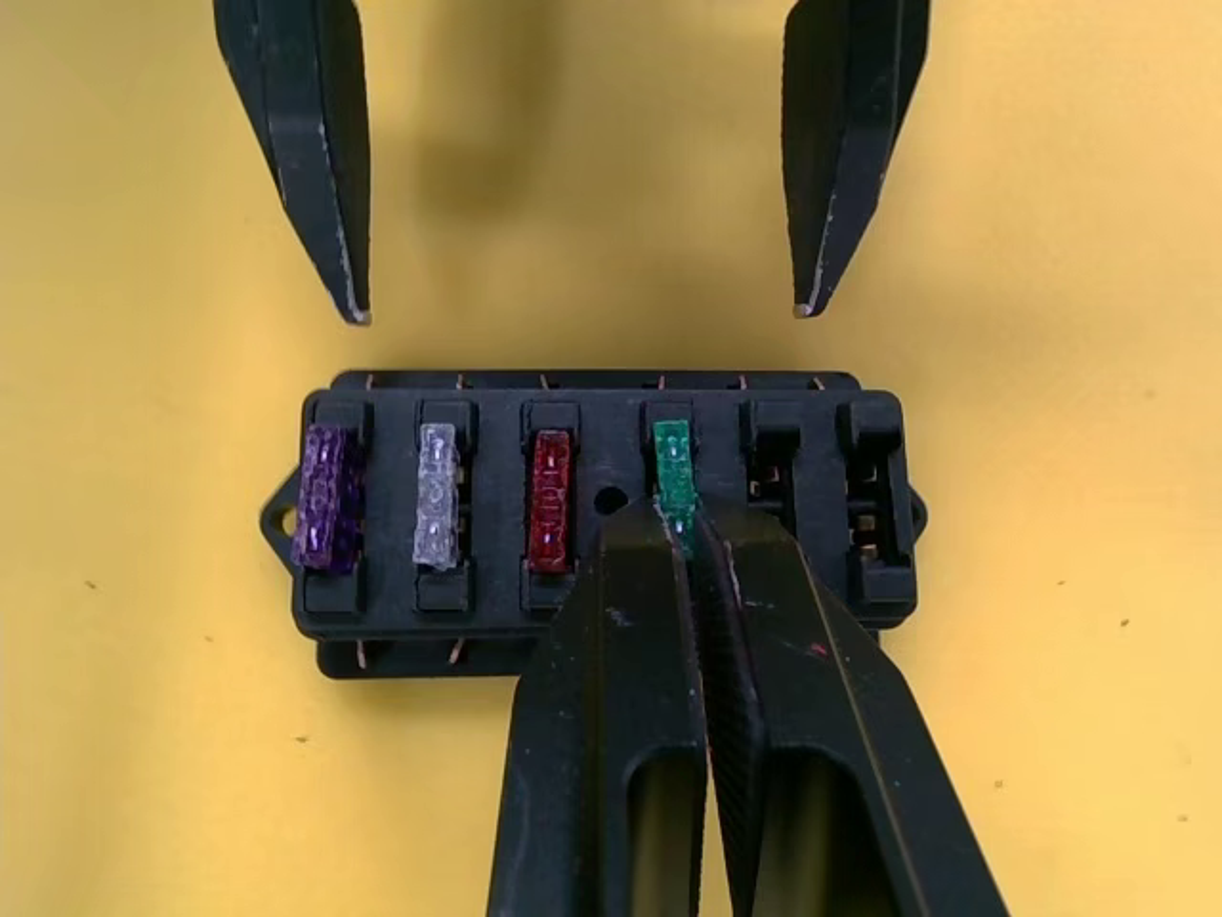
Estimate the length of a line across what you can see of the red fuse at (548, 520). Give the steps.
Real span ≈ 2.0 cm
Endpoints: (547, 574), (551, 431)
Span in the image = √((551 − 547)² + (574 − 431)²) = 143 px
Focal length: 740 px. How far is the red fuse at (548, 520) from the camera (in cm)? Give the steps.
Depth = focal length × real span ÷ span in the image = 740 × 2.0 ÷ 143 = 10.3 cm
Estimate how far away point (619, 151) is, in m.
0.15
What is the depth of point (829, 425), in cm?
11.1
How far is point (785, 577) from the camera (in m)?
0.07
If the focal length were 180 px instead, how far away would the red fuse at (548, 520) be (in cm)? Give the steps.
Depth = focal length × real span ÷ span in the image = 180 × 2.0 ÷ 143 = 2.5 cm
